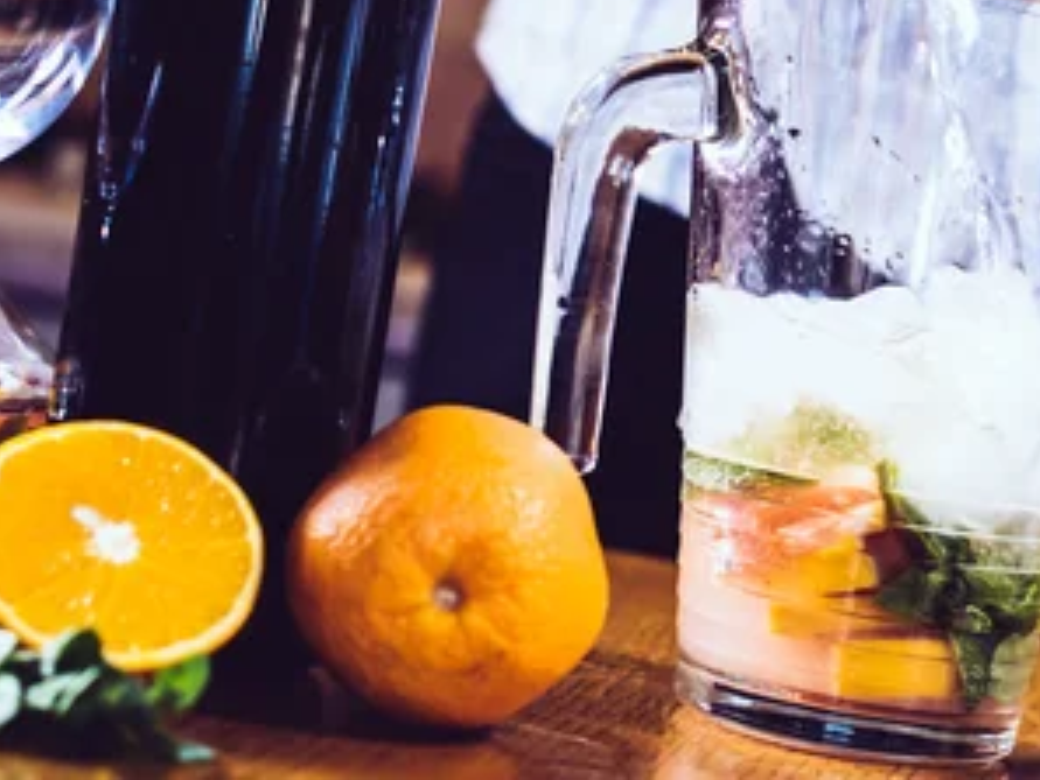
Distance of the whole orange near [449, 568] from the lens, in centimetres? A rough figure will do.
91 cm.

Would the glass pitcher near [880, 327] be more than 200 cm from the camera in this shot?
Nope.

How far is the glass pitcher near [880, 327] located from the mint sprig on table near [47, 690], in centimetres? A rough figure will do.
21 cm.

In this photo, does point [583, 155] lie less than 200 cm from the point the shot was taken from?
Yep.

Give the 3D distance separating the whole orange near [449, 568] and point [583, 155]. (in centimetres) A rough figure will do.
12 cm.

